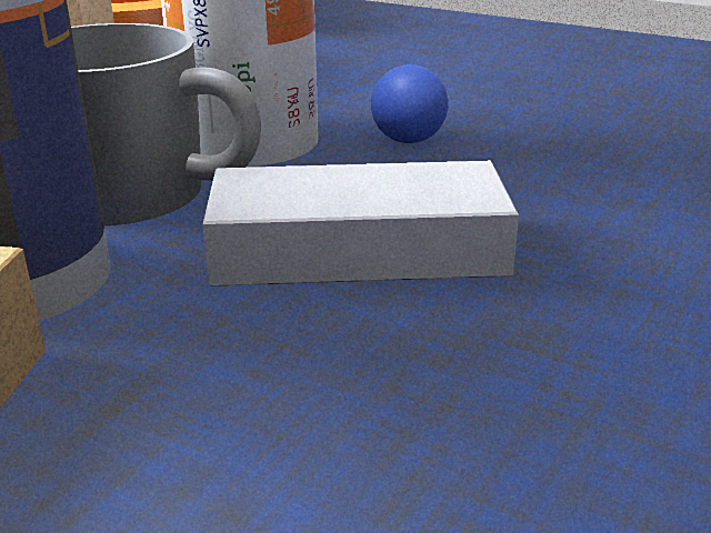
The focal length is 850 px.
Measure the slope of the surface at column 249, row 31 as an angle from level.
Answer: 90 degrees
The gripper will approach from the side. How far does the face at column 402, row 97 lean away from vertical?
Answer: 28 degrees
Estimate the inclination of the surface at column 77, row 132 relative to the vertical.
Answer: 0 degrees
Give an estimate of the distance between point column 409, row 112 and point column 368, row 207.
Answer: 11.0 centimeters
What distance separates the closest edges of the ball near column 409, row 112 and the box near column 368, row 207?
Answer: 6.8 centimeters
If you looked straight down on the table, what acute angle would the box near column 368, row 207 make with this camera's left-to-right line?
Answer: 3 degrees
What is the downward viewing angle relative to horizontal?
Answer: 29 degrees
